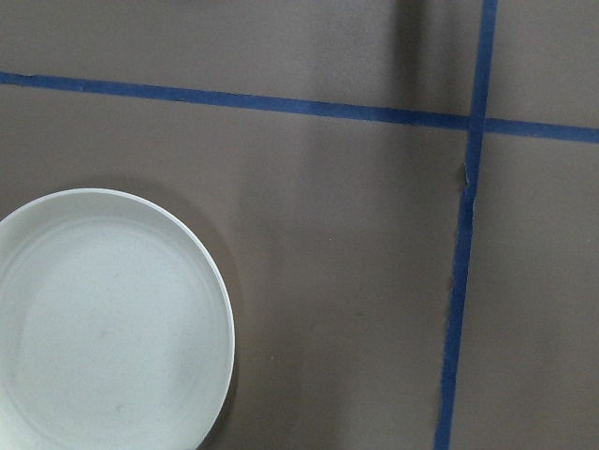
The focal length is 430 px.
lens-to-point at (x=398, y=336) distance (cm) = 29.6
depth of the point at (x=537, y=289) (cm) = 28.9
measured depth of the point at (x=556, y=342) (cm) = 28.6
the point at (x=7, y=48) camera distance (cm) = 33.7
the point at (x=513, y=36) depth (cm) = 29.9
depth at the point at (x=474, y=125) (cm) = 29.8
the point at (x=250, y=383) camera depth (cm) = 30.6
